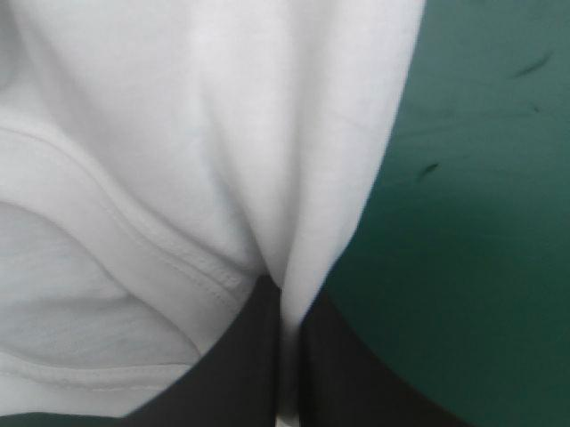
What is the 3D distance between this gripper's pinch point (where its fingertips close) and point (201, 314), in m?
0.024

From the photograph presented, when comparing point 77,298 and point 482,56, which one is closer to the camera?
point 482,56

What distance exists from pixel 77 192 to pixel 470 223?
101 mm

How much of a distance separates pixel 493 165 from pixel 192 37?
0.075 m

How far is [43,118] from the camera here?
11.0 centimetres

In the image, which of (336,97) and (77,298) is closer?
(336,97)

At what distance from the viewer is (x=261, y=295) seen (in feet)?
0.341

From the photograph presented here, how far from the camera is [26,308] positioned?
0.123 m

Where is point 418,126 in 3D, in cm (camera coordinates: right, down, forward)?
(3.0, -1.5, 10.0)

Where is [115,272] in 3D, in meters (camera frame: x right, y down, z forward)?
(-0.046, 0.022, 0.121)

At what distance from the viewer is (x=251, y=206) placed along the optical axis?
108mm

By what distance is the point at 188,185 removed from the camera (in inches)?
4.26

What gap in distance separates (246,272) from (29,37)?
7.5cm

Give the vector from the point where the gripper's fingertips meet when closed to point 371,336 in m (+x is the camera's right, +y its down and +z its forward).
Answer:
(0.023, 0.008, 0.000)

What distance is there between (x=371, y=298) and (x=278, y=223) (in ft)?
0.111

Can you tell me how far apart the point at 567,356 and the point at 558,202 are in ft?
0.158

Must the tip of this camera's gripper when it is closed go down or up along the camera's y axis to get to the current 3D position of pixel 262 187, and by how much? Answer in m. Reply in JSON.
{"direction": "up", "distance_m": 0.033}

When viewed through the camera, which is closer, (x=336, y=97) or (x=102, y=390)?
(x=336, y=97)

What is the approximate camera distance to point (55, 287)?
12.2cm

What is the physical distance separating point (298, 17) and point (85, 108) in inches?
2.11

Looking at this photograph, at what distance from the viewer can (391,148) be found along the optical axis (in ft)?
0.336

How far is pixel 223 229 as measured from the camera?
11.2cm

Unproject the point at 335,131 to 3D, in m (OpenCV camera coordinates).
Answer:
(0.011, -0.014, 0.097)

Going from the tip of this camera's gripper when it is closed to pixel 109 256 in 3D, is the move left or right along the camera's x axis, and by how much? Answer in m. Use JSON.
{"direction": "left", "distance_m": 0.049}

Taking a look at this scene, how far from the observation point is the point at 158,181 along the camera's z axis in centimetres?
10.8
